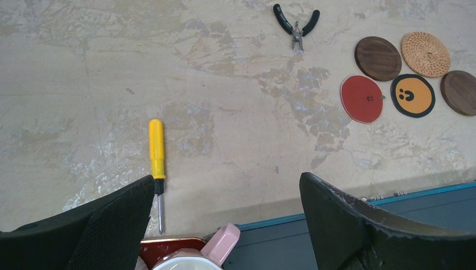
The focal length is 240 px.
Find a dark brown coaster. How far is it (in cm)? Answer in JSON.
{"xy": [377, 55], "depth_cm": 42.8}
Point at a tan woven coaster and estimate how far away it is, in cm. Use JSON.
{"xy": [425, 53], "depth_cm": 44.7}
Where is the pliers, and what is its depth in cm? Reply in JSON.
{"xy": [291, 30], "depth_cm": 41.0}
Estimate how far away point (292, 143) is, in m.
0.363
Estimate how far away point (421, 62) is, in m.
0.441
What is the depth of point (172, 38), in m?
0.378
